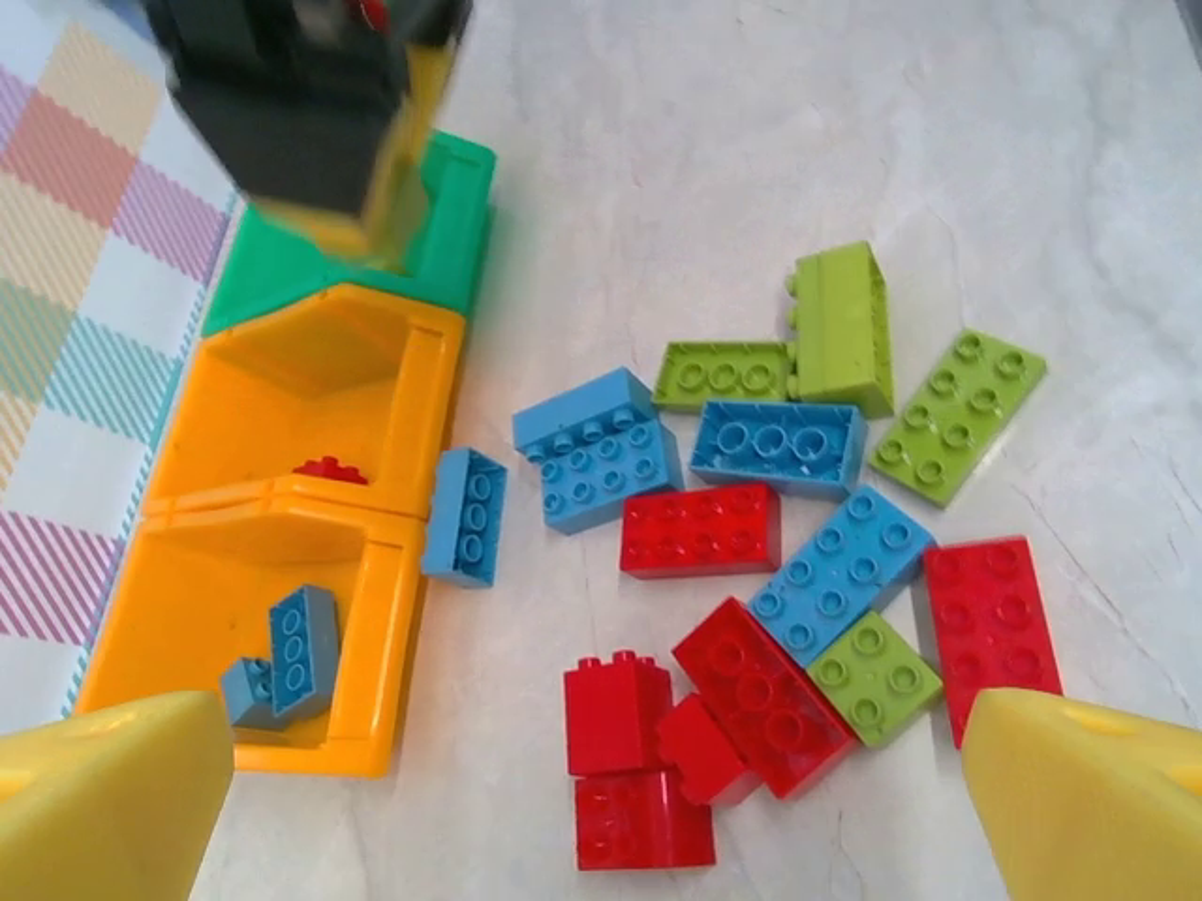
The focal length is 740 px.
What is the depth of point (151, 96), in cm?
71.6
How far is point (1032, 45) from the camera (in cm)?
31.8
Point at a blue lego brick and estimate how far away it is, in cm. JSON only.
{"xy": [861, 558], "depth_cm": 25.4}
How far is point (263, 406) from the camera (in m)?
0.49
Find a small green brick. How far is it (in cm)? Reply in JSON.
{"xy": [870, 674], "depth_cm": 24.1}
